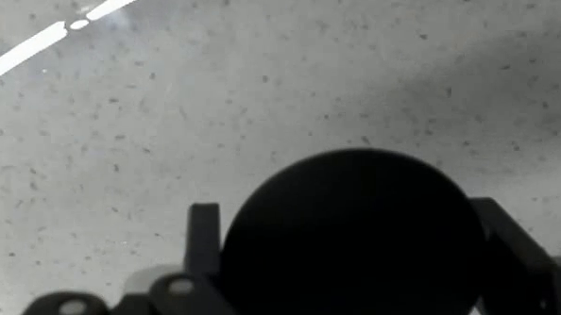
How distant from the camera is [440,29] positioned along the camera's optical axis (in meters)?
0.25

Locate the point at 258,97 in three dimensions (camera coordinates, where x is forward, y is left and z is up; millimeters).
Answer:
(259, 9, 23)

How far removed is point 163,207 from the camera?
11.00 inches

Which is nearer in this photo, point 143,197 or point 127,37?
point 127,37

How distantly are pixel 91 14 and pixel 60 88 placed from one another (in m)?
0.03

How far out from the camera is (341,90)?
26.2cm

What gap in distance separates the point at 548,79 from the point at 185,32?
137 mm

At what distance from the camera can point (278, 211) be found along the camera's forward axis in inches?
5.77

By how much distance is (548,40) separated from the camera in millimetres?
261

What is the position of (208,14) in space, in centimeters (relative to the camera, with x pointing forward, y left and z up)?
(24.2, 2.6, 5.0)

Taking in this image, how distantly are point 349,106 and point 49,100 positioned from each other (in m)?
0.11

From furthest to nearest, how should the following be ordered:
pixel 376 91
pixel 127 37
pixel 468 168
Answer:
1. pixel 468 168
2. pixel 376 91
3. pixel 127 37

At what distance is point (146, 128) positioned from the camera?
26.1 cm

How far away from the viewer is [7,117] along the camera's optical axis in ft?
0.83

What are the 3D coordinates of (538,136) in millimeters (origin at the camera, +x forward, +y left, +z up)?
(281, -100, 8)

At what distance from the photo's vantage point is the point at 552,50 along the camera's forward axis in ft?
0.86

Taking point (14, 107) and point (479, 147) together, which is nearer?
point (14, 107)

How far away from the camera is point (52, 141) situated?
260 mm

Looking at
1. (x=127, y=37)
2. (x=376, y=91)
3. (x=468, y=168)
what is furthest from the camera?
(x=468, y=168)

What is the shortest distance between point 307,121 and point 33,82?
4.08 inches

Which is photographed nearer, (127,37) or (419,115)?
(127,37)

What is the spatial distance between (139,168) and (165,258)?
0.05 metres

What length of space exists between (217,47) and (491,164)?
12.1 centimetres
